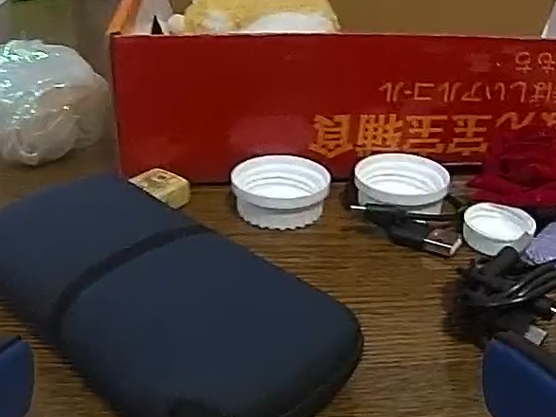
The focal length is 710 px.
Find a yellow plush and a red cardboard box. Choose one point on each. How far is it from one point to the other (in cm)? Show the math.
Yellow plush: at (230, 8), depth ~ 45.3 cm
Red cardboard box: at (441, 59), depth ~ 30.7 cm
Difference in the image plane ~ 11.4 cm
Depth difference = 45.3 - 30.7 = 14.6 cm
Distance = sqrt(difference in the image plane**2 + depth difference**2) = sqrt(11.4**2 + 14.6**2) = 18.5 cm
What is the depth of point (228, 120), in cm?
31.5
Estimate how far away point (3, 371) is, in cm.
12.6
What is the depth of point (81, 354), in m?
0.196
